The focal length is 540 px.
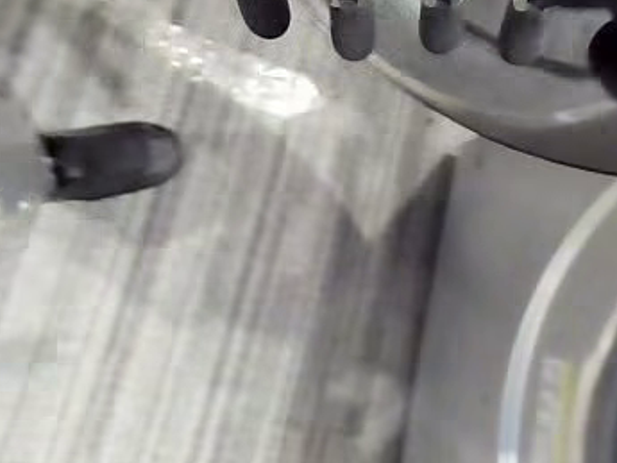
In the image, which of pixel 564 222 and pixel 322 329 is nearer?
pixel 564 222

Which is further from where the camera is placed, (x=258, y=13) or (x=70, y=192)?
(x=70, y=192)

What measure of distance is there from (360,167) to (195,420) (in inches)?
12.31

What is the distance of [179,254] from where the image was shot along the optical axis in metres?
0.590

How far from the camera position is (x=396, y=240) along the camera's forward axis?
649mm

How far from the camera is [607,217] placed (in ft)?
1.163

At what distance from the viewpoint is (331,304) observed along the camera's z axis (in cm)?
62.6

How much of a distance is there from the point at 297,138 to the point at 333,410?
0.303 meters

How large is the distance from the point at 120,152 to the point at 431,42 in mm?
381

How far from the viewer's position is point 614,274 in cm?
34.9

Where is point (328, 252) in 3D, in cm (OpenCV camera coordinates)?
(2.3, 2.3, 62.7)

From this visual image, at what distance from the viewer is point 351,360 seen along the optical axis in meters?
0.629

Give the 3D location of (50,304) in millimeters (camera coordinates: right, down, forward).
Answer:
(-228, 63, 562)

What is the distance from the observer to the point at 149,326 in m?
0.581

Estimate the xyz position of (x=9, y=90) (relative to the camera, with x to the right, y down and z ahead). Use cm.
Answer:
(-26.9, -13.3, 55.6)

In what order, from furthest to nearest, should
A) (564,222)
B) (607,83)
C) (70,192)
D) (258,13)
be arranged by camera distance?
(70,192) > (564,222) > (258,13) > (607,83)

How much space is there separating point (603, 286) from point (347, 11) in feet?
0.940

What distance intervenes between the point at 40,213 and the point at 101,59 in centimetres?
15.8

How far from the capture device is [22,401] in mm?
554

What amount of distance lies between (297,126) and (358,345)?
25.9 centimetres

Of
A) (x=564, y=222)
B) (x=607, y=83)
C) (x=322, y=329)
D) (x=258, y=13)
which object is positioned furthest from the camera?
(x=322, y=329)

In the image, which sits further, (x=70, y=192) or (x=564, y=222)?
(x=70, y=192)

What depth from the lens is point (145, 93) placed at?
1.918 ft
